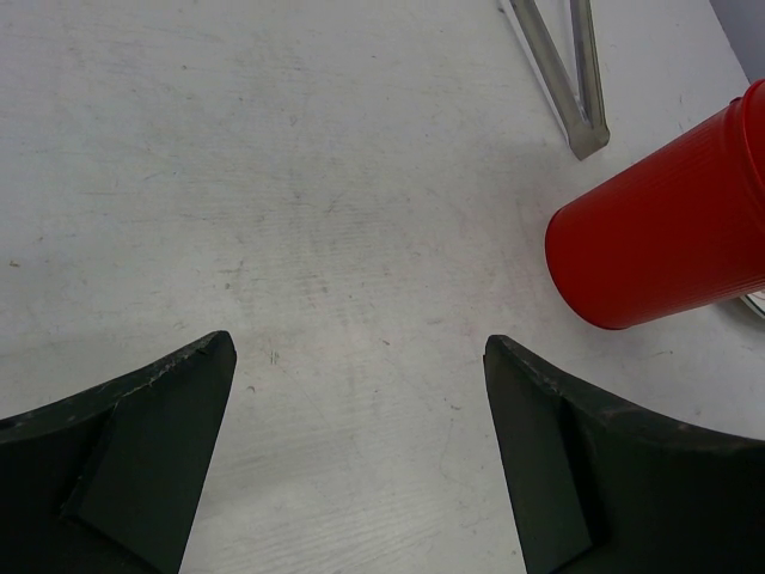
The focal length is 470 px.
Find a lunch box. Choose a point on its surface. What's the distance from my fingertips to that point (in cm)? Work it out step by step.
Where the fingertips would meet: pixel (356, 344), depth ~ 14.9 cm
Lunch box: pixel (663, 227), depth ~ 26.8 cm
Ahead = object depth - fingertip depth = 26.8 - 14.9 = 11.9 cm
Right of the fingertips ~ 17.3 cm
Down from the fingertips ~ -5.3 cm
Distance = sqrt(ahead**2 + right**2 + down**2) = sqrt(11.9**2 + 17.3**2 + (-5.3)**2) = 21.7 cm
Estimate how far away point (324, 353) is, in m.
0.259
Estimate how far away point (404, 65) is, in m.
0.352
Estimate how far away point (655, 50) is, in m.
0.513
